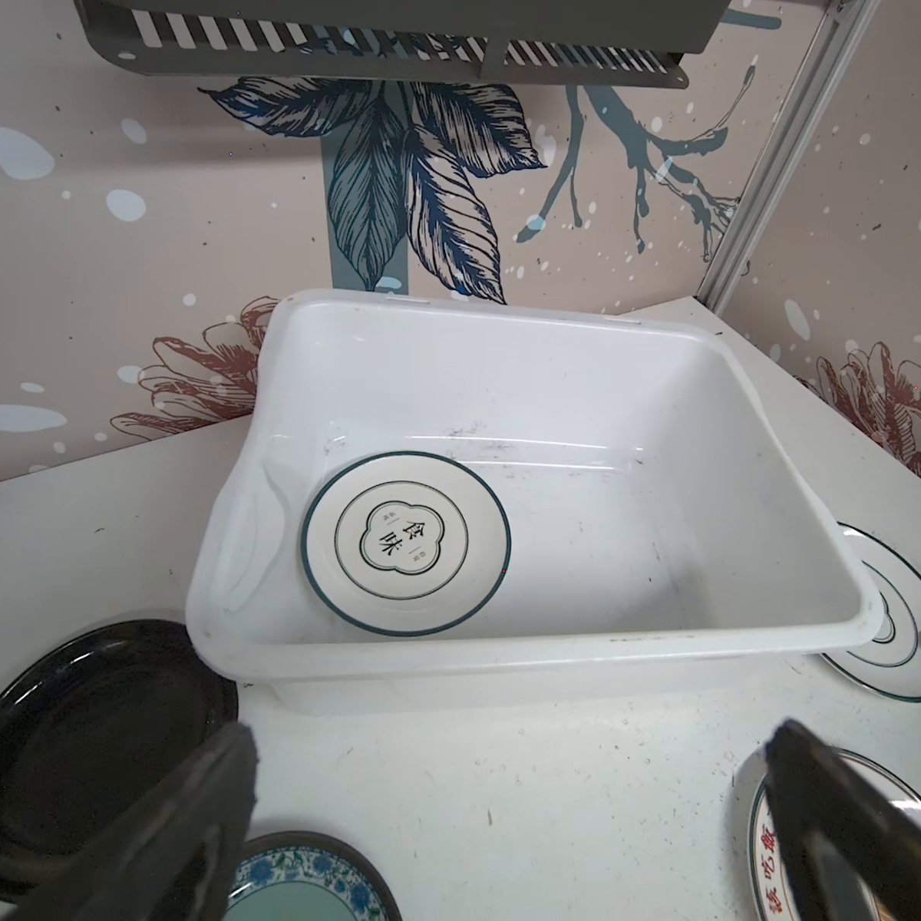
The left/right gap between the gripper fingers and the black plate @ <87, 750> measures 0.265 metres left.
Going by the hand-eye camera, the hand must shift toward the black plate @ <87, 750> down.
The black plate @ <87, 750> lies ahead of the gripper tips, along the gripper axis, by 0.155 metres.
